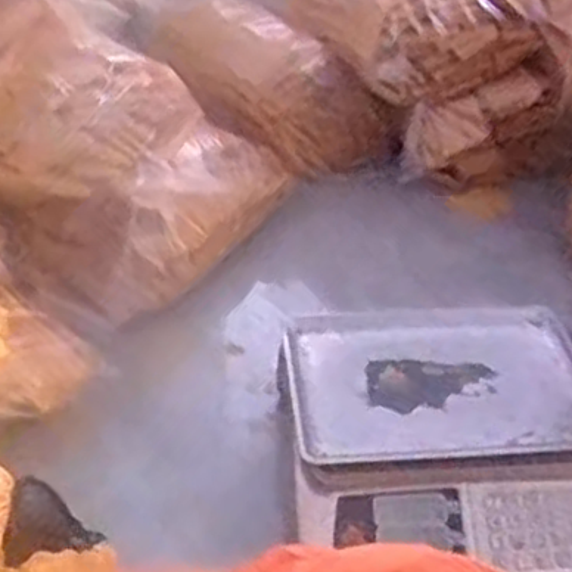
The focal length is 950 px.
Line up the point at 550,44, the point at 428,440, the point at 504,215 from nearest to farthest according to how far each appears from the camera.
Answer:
the point at 428,440
the point at 550,44
the point at 504,215

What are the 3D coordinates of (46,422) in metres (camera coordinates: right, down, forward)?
(-0.264, 0.149, 1.078)

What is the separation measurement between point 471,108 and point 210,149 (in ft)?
1.438

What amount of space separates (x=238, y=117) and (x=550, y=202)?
1.758 feet

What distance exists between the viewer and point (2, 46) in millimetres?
1175

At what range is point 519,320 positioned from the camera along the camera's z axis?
1147 millimetres

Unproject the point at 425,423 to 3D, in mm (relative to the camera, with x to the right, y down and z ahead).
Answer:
(149, 146, 1026)

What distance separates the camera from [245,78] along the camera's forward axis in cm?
154.2

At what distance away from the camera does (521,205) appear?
5.155 ft

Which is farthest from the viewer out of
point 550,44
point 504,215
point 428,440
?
point 504,215

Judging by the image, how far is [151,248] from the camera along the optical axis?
4.151 ft

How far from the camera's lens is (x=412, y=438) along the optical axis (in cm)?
100.3

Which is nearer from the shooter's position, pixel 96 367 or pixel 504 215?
pixel 96 367

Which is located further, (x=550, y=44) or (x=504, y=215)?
(x=504, y=215)

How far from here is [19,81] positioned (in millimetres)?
1153

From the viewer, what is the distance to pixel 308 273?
1.624 meters

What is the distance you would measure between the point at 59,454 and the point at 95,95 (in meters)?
0.470

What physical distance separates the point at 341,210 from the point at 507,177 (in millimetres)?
282

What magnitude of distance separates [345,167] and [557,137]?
0.352m

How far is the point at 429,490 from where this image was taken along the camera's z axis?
972mm

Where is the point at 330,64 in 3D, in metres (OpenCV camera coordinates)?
(0.072, -0.355, 1.504)

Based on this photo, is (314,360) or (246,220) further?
(246,220)

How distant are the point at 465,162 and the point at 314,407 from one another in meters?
0.704
